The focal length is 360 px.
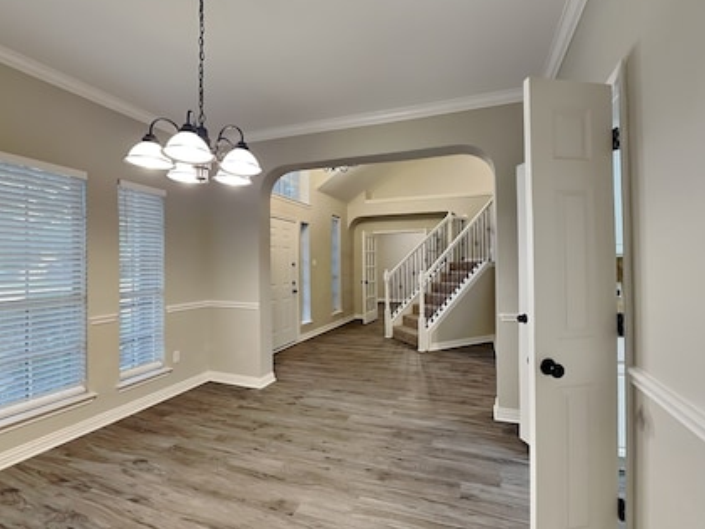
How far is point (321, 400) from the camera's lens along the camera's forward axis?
11.4ft

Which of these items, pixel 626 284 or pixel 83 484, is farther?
pixel 83 484

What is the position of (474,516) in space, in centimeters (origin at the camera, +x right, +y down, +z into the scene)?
(66, 134, 180)

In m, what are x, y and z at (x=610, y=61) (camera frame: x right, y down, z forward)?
(1.10, -0.85, 1.49)

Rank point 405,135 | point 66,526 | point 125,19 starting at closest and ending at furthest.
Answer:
point 66,526 < point 125,19 < point 405,135

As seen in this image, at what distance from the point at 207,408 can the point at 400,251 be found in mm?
7823

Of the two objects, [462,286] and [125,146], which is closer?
[125,146]

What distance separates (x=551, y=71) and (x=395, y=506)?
298 centimetres

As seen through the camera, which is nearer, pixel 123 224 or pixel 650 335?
pixel 650 335

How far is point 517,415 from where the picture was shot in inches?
113

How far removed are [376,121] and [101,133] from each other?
2314 mm

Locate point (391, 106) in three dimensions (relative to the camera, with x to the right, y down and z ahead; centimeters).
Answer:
(37, -137, 319)

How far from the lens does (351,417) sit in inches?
121

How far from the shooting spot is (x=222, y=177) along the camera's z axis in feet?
7.15

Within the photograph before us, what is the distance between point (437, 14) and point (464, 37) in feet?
0.94

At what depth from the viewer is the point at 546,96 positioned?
1373 millimetres

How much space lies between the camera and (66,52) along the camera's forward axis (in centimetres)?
257

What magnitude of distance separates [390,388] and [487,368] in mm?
1452

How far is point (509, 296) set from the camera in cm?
291

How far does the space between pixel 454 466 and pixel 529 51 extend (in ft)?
9.14

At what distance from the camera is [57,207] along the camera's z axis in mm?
2856

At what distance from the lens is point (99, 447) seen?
2.70 metres

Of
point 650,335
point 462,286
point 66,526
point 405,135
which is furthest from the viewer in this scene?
point 462,286
